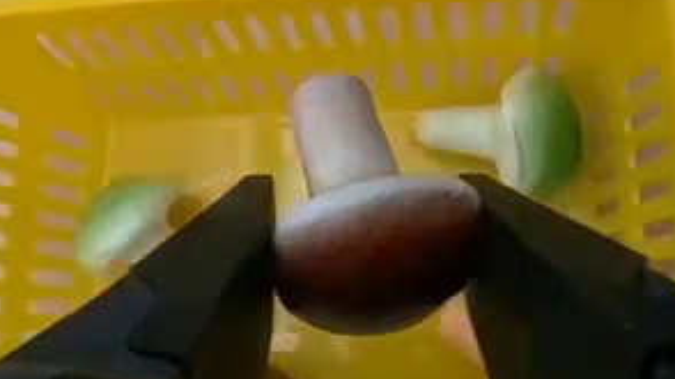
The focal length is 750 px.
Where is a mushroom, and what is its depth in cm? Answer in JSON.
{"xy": [373, 244], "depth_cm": 8.4}
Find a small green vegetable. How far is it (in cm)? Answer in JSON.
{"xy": [122, 230], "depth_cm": 17.4}
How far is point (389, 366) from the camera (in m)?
0.171
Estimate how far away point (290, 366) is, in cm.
17.6
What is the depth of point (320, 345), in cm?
17.6
